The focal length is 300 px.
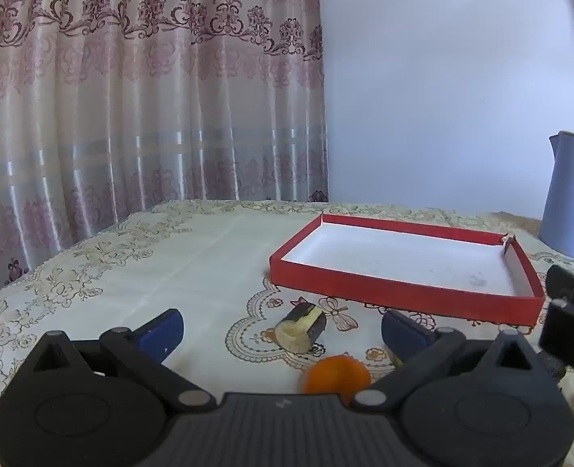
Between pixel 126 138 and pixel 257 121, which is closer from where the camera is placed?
pixel 126 138

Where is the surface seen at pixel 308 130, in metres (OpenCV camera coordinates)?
(0.101, -0.474, 1.336)

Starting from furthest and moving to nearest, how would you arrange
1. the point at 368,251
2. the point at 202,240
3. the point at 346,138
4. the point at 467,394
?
the point at 346,138
the point at 202,240
the point at 368,251
the point at 467,394

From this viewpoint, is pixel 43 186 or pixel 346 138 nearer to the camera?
pixel 43 186

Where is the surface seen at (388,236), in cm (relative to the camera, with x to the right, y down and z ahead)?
(15.9, 0.4, 45.6)

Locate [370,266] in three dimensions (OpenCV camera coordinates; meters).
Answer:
(0.110, 0.043, 0.389)

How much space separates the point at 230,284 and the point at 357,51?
1.200 meters

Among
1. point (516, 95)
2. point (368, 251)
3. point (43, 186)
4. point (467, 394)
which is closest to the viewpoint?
point (467, 394)

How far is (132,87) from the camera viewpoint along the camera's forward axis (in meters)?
0.743

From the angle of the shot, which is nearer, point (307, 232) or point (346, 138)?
point (307, 232)

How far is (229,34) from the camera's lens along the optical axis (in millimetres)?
860

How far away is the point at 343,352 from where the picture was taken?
9.53 inches

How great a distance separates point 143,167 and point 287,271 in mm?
710

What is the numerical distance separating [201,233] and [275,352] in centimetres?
32.9

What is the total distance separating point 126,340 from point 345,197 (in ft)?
4.432

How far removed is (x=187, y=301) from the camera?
32.1 centimetres

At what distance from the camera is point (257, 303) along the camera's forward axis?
0.319 metres

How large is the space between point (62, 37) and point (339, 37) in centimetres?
110.6

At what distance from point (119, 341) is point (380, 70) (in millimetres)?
1311

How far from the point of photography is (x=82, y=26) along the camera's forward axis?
0.540 metres

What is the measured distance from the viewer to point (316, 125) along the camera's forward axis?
1.333 metres

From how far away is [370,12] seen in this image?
3.308 feet

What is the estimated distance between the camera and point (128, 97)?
742 millimetres
